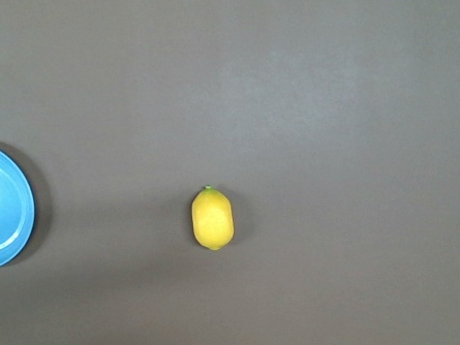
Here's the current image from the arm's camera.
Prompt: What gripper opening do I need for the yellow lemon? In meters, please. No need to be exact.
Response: 0.06 meters

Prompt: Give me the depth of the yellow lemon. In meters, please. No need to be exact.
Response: 0.55 meters

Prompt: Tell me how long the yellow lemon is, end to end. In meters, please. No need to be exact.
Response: 0.09 meters

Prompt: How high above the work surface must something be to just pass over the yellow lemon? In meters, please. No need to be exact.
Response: 0.06 meters

